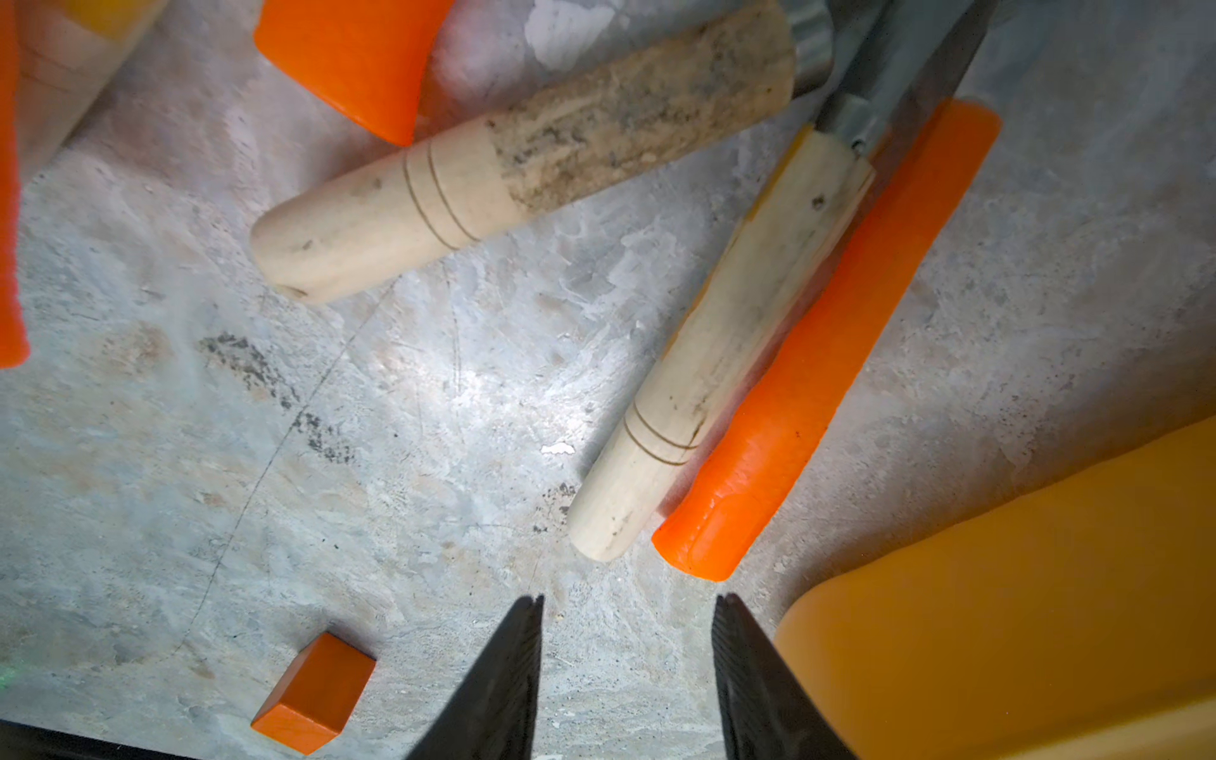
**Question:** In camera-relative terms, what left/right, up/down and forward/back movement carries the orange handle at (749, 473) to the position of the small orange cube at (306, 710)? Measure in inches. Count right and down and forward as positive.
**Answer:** (-6.8, 4.1, 2.0)

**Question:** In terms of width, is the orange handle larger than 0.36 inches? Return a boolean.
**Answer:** true

